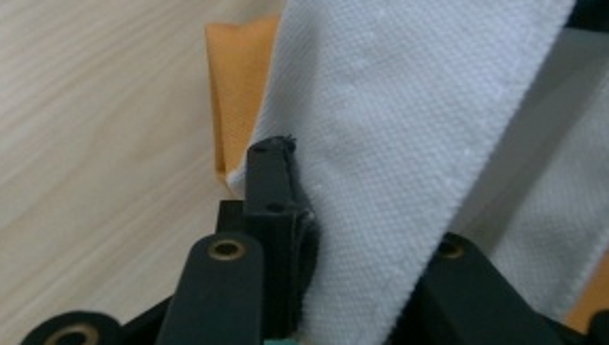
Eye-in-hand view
### Who's farther from the camera here, the spot at pixel (x=473, y=284) or the spot at pixel (x=58, y=173)?
The spot at pixel (x=58, y=173)

### distance camera the spot at pixel (x=137, y=173)
Round it. Say it as you would aloud.
Seventeen centimetres

### Judging by depth only, is the spot at pixel (x=124, y=254) nearer to the viewer than the spot at pixel (x=220, y=148)? Return a boolean.
True

### Estimate the true distance between the spot at pixel (x=105, y=13) and the spot at pixel (x=124, y=254). Round it. Say it as you would aloud.
Thirteen centimetres

